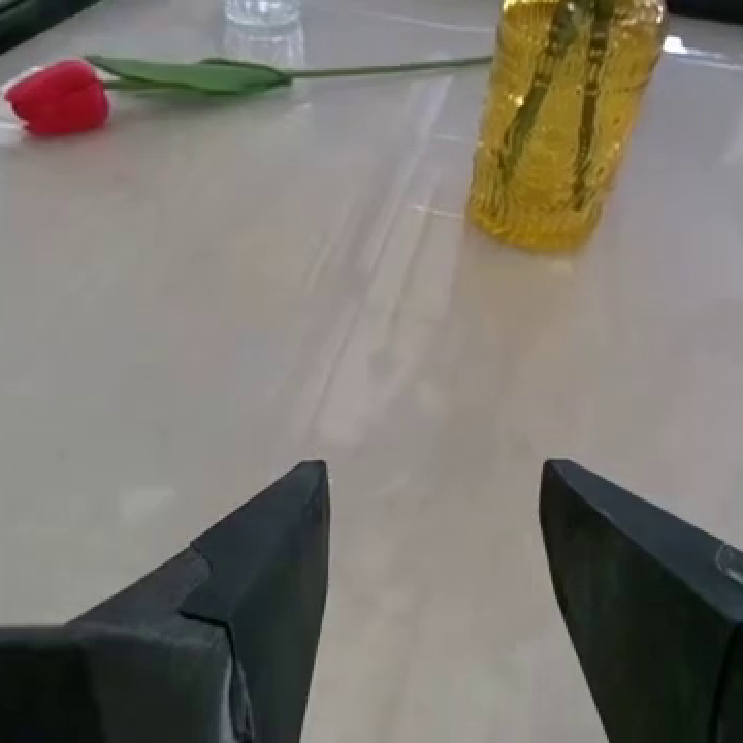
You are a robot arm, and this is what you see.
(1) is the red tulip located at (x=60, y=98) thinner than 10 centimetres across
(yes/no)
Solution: Yes.
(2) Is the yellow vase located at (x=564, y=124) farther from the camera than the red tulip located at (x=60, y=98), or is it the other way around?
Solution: The red tulip.
